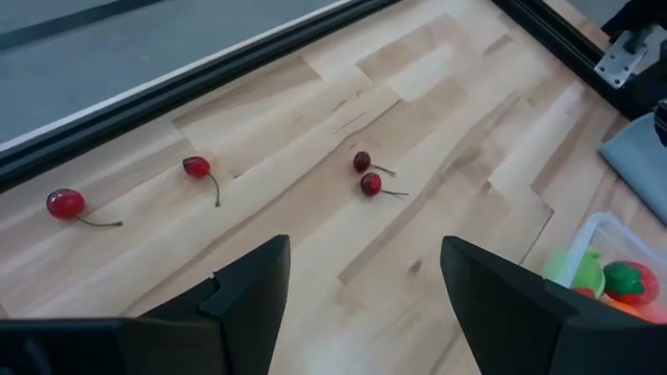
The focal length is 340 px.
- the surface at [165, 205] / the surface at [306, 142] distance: 151 mm
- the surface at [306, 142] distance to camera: 361 mm
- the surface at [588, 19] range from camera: 642 mm
